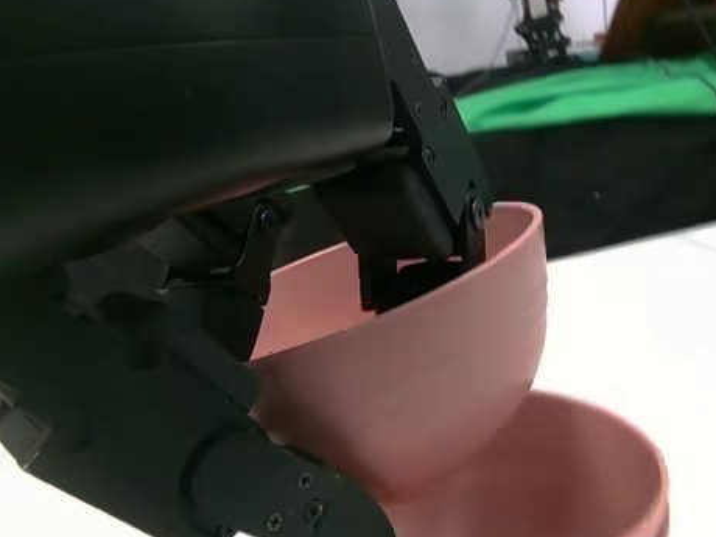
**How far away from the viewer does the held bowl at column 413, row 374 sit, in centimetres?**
11.9

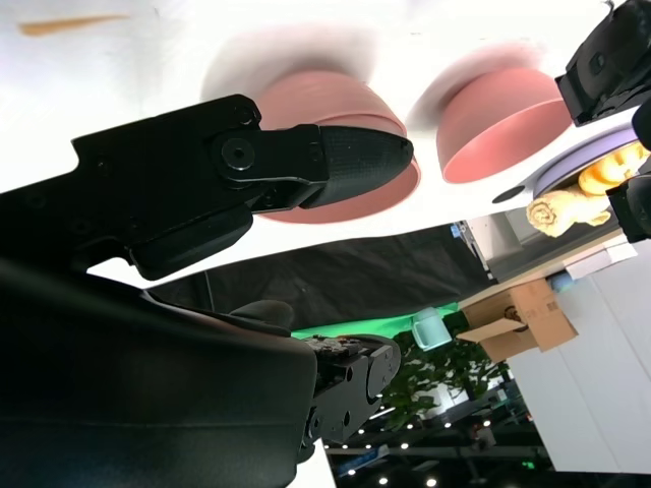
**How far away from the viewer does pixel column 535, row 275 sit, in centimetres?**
176.9

